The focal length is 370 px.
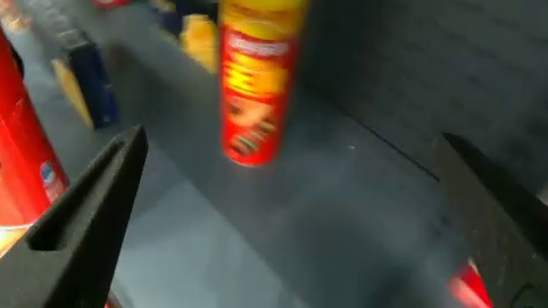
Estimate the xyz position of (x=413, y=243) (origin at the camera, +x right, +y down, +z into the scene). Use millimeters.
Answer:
(149, 95, 401)

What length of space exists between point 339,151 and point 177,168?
0.639 feet

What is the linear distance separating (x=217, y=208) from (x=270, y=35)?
192mm

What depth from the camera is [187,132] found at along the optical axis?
461 mm

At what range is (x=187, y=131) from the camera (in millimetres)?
463

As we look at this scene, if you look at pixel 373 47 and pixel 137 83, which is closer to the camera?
pixel 373 47

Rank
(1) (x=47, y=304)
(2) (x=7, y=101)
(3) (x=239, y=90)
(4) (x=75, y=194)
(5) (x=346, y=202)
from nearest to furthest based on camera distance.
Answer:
1. (1) (x=47, y=304)
2. (4) (x=75, y=194)
3. (2) (x=7, y=101)
4. (3) (x=239, y=90)
5. (5) (x=346, y=202)

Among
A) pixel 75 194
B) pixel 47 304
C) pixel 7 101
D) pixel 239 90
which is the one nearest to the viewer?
pixel 47 304

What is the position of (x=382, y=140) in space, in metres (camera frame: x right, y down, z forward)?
(0.118, -0.015, 0.405)

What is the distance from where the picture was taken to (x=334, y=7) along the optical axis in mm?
361

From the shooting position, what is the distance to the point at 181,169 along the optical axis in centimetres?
42.6

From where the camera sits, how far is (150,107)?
18.96 inches

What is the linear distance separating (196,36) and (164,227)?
0.26 m

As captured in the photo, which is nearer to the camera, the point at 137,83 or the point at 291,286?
the point at 291,286

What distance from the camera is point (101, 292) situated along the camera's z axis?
0.09m

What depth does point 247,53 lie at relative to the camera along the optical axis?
1.022 feet

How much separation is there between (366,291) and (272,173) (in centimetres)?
16.1

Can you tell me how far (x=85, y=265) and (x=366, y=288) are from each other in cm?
33.3

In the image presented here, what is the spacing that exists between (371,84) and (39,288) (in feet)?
1.17

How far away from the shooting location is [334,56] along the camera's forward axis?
0.39 meters

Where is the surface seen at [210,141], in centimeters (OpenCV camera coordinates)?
(-7.6, -1.6, 45.7)

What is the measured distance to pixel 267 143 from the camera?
410 millimetres

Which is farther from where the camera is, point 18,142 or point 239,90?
point 239,90
